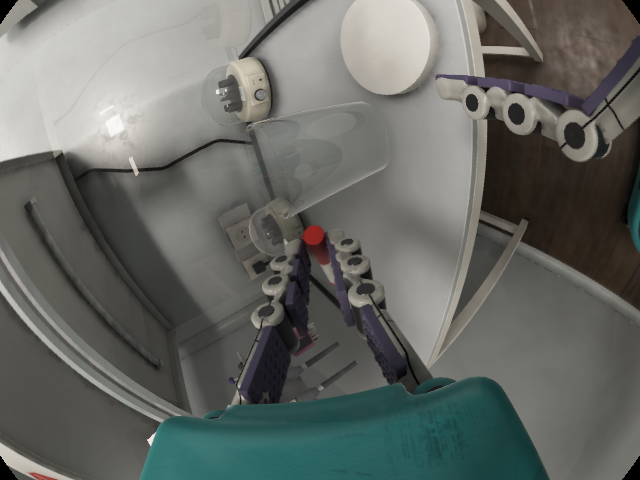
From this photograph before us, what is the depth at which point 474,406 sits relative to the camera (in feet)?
0.088

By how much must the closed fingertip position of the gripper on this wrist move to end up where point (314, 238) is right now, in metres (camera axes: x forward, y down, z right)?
(-0.002, -0.015, -0.003)

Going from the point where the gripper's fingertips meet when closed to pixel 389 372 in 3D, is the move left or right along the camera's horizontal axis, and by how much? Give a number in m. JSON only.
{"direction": "right", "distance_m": 0.022}

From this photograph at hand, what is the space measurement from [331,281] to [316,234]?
12.0cm

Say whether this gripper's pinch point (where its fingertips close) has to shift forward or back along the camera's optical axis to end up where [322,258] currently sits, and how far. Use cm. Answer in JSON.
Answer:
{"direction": "forward", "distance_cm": 2.3}

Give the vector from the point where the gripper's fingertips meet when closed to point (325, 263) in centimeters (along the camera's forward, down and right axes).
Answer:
(3.6, 0.5, 0.5)

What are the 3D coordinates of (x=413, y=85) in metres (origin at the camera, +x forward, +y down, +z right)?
(0.163, -0.137, 0.083)

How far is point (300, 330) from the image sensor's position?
103 mm

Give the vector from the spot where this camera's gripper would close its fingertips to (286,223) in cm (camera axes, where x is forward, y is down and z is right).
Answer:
(41.9, -5.4, -8.2)

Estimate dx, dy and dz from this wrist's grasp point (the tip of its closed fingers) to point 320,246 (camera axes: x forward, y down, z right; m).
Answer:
(0.001, -0.010, 0.001)

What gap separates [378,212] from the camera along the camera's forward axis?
0.322 meters

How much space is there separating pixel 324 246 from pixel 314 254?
0.046ft

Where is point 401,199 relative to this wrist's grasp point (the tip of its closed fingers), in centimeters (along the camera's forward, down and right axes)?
(12.1, -6.3, 10.1)

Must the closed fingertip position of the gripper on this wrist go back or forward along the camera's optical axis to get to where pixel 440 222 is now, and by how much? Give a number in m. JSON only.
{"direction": "forward", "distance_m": 0.084}

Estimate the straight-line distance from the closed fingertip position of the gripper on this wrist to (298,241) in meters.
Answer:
0.020

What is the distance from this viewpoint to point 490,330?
1.902 ft

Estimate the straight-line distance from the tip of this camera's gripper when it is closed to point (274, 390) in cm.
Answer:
8.9

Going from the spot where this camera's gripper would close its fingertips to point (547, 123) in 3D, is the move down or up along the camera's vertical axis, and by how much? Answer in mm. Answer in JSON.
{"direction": "up", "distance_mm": 50}

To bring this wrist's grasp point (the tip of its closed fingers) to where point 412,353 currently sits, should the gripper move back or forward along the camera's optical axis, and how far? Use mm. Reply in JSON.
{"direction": "back", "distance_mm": 85}
